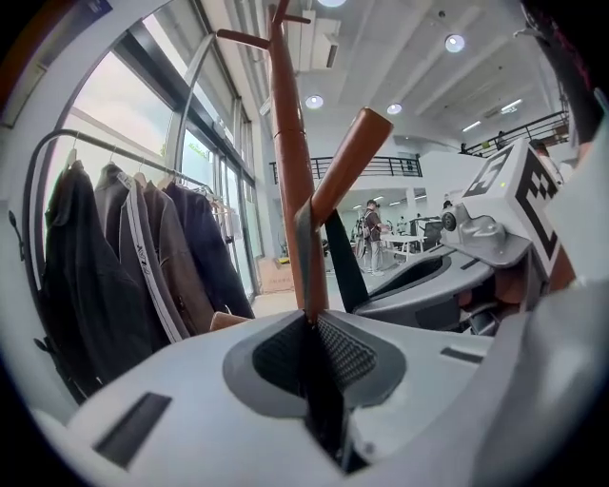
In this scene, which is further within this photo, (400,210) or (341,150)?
(400,210)

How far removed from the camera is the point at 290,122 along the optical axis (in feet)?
0.40

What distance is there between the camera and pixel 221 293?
53.1 cm

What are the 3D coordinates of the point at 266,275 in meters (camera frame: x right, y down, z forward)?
(-0.741, 0.648, 2.619)

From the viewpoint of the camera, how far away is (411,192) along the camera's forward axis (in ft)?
15.55

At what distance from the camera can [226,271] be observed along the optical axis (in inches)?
21.96

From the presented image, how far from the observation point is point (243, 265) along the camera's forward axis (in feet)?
7.47

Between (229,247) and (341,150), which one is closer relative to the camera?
(341,150)

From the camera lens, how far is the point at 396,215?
5.12m

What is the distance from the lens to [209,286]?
497 mm

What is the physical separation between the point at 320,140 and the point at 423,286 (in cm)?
540.9

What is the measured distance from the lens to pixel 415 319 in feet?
0.24

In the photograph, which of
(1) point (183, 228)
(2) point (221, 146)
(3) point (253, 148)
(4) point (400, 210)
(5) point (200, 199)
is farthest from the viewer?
(4) point (400, 210)

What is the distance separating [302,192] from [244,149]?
395.8 centimetres

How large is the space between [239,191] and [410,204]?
585.0 cm

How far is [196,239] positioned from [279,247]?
11.636 ft

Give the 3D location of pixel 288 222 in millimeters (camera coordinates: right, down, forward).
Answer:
(-15, -17, 125)
